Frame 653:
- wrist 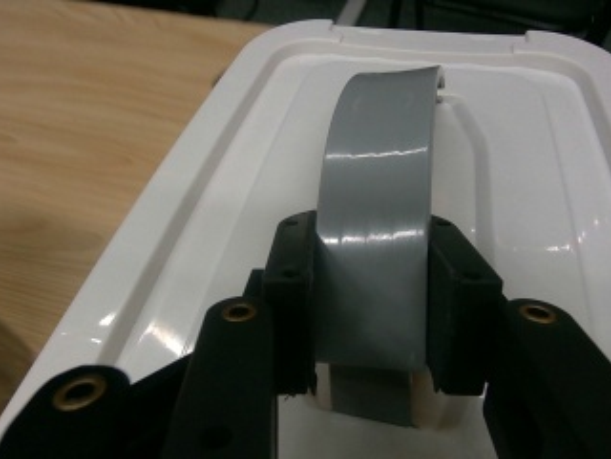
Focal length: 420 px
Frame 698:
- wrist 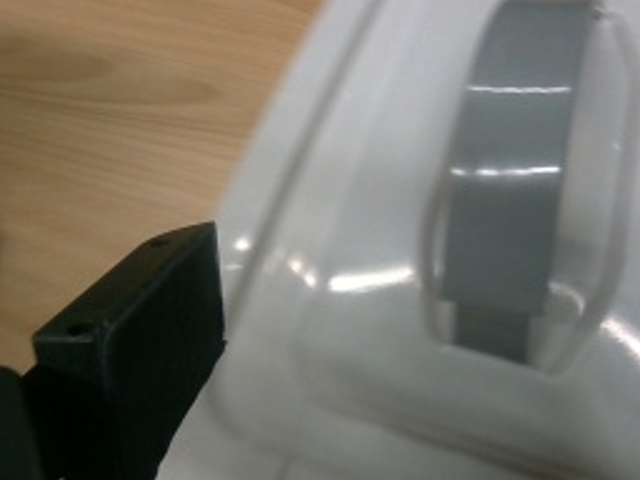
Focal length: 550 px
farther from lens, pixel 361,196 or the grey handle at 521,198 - Pixel 361,196.
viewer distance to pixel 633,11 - 18.1 cm.
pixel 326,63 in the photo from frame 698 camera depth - 19.5 cm.
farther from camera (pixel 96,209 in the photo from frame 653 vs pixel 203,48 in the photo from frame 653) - Pixel 203,48 in the photo from frame 653.
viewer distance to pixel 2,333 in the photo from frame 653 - 22.4 cm.
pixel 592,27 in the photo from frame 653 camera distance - 76.4 cm.
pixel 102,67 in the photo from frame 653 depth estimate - 36.0 cm.
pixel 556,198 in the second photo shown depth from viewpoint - 11.2 cm.
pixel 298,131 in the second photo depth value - 18.3 cm.
